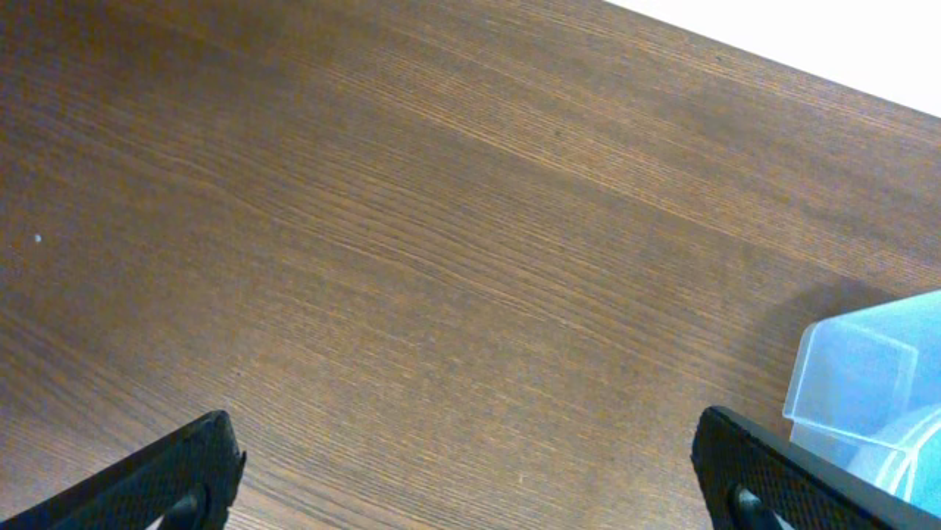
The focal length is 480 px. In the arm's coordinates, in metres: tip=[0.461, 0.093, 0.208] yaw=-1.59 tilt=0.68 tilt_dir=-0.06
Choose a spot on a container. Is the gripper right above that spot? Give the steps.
Container: pixel (863, 392)
Spot straight below the gripper: (461, 395)
Error right in the picture ~ 0.260 m
Error up in the picture ~ 0.002 m
Picture right, in the arm's axes = (cos(yaw), sin(yaw)) = (cos(-1.59), sin(-1.59)) = (-0.019, -1.000)
Picture up, in the arm's axes = (-sin(yaw), cos(yaw)) = (1.000, -0.019)
Move = error right * picture right + error up * picture up = 0.260 * (-0.019, -1.000) + 0.002 * (1.000, -0.019) = (-0.003, -0.260) m
New position = tip + move = (0.461, 0.093) + (-0.003, -0.260) = (0.458, -0.167) m
Distance to move = sqrt((-0.003)**2 + (-0.260)**2) = 0.260 m
Lined up (within 0.02 m)? 0.260 >= 0.02, so no
